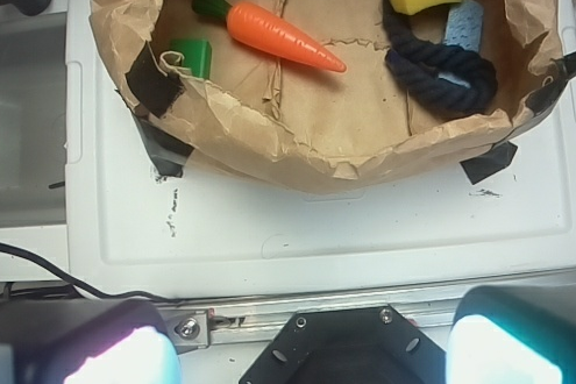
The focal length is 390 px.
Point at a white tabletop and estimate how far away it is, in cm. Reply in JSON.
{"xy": [328, 224], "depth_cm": 29.3}
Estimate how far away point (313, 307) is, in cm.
28.7
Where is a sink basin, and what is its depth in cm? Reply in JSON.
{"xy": [4, 136], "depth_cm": 32.8}
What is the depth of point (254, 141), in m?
0.176
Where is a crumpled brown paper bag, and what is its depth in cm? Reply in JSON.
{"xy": [292, 153], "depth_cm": 17.1}
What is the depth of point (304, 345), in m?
0.274
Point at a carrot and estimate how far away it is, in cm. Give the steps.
Pixel: (281, 33)
Edge pixels: (261, 50), (278, 16)
Span in pixels = sqrt((278 - 261)**2 + (50 - 16)**2) = 38 px
Physical span ~ 2.8 cm
Distance = focal length * physical span / span in pixels = 390 * 2.8 / 38 = 28.7 cm
